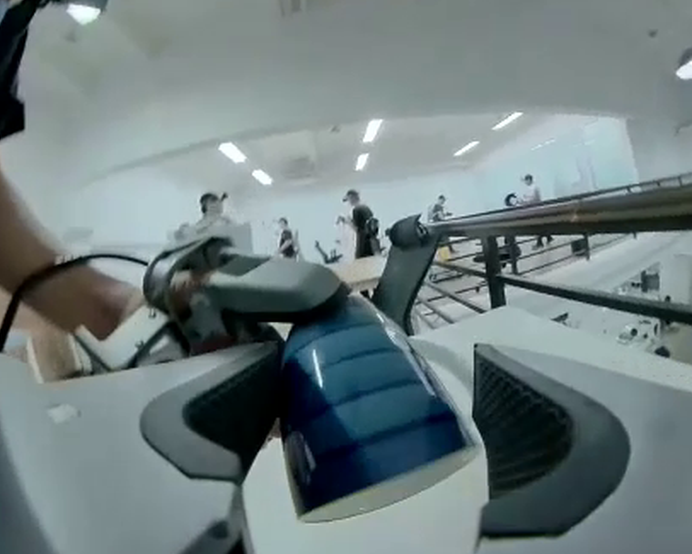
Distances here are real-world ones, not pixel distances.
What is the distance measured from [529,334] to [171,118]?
317.1 cm

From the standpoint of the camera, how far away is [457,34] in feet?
5.838

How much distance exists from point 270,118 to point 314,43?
884mm

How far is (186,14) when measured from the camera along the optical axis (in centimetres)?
153.5

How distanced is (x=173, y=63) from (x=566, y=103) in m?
4.664

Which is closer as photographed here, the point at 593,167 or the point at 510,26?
the point at 510,26

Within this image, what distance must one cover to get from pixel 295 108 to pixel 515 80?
8.104ft

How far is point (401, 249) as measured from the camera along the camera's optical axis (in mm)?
1488

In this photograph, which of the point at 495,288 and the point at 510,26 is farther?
the point at 510,26

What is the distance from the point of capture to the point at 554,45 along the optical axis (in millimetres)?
1693

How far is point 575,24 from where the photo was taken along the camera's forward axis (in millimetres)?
1486

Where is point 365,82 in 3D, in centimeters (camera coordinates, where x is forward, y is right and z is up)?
(200.8, 14.7, 183.6)

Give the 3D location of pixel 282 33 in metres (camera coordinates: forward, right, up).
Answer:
(1.819, -0.718, 2.322)

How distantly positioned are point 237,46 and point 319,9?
0.917 metres

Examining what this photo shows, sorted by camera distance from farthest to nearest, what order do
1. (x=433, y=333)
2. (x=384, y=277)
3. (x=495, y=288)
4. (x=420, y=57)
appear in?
(x=420, y=57) > (x=384, y=277) > (x=495, y=288) > (x=433, y=333)

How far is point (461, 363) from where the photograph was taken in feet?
1.490

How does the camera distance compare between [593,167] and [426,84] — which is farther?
[593,167]

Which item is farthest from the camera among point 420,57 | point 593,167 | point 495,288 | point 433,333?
point 593,167

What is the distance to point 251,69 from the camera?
1940 mm

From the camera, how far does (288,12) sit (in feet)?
5.670

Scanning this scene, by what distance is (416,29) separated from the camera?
5.862 ft

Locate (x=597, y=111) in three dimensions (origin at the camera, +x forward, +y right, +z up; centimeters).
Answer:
(207.2, 346.4, 212.9)

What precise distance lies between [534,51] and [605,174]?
2.962m
